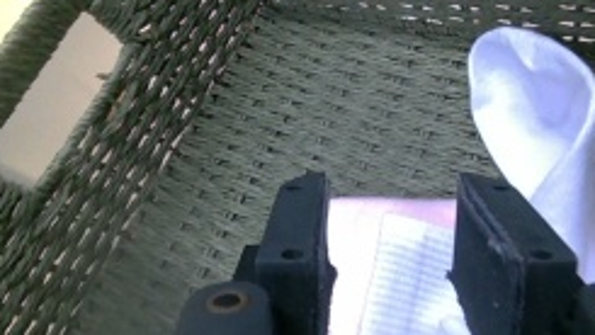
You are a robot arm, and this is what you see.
Query: Hey, which is nearer the camera, the surface at x=265, y=185 or the white sock @ x=547, y=122?
[A] the white sock @ x=547, y=122
[B] the surface at x=265, y=185
Result: A
Query: What depth would a depth sensor at the camera report for the surface at x=370, y=307?
[A] 20.1 centimeters
[B] 13.1 centimeters
Result: A
Query: Taking depth into account, what's the distance between the surface at x=326, y=57 and the white sock @ x=547, y=122?
[A] 12.7 centimeters
[B] 8.5 centimeters
Result: A
Query: which is deeper the surface at x=241, y=324 or the surface at x=205, y=163
[A] the surface at x=241, y=324
[B] the surface at x=205, y=163
Result: B
Query: Tell me if the surface at x=207, y=246 is beyond 10 centimeters from the camera.
[A] No
[B] Yes
Result: B
Query: Depth estimate for the surface at x=326, y=57, please.
[A] 29.7 centimeters
[B] 19.3 centimeters
Result: A
